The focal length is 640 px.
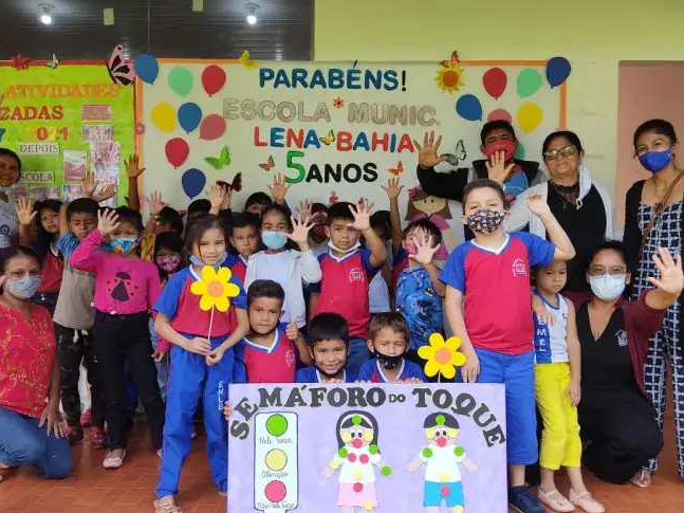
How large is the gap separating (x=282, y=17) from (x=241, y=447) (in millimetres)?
3388

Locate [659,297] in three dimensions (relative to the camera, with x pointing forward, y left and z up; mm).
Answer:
(3290, -1653, -215)

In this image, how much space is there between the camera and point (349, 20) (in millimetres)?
4876

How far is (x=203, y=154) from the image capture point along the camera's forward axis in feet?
16.2

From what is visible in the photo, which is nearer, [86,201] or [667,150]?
[667,150]

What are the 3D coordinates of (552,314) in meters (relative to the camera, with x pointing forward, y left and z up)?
(3.36, -1.12, -0.31)

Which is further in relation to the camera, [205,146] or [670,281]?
[205,146]

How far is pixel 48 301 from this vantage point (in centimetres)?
448

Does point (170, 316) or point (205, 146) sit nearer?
point (170, 316)

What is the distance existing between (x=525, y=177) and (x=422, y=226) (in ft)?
3.67

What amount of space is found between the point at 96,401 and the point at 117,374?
52cm

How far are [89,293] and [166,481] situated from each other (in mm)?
1619

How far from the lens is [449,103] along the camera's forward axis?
4.84 metres

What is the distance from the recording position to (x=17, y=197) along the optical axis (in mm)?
4958

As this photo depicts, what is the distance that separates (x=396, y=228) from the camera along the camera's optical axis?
4.46 meters

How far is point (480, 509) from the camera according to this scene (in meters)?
2.96

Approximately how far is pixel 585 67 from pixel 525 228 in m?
1.59

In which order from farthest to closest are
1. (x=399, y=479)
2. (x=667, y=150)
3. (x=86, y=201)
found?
(x=86, y=201) → (x=667, y=150) → (x=399, y=479)

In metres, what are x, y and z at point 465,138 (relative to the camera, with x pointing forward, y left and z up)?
(4.85, -0.94, 0.90)

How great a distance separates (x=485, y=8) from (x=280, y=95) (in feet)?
5.55

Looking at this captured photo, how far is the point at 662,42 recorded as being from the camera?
4.80 m

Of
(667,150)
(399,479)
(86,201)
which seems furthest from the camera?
(86,201)

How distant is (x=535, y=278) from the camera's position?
350 cm
